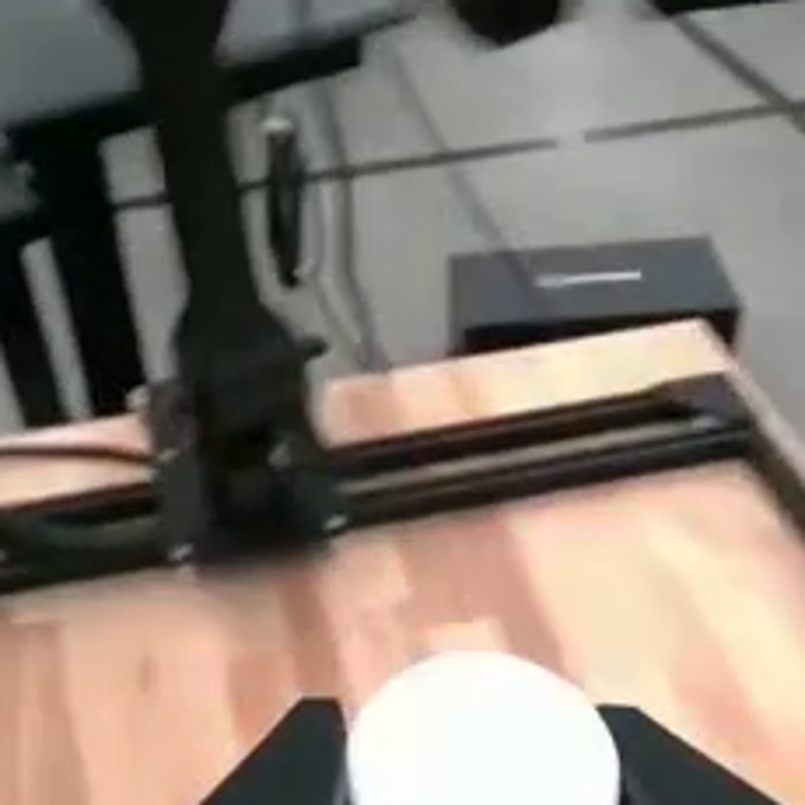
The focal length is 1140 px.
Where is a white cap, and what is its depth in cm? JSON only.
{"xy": [481, 750], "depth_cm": 9.2}
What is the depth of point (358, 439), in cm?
86.6
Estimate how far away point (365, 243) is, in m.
2.850
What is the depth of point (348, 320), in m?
2.607
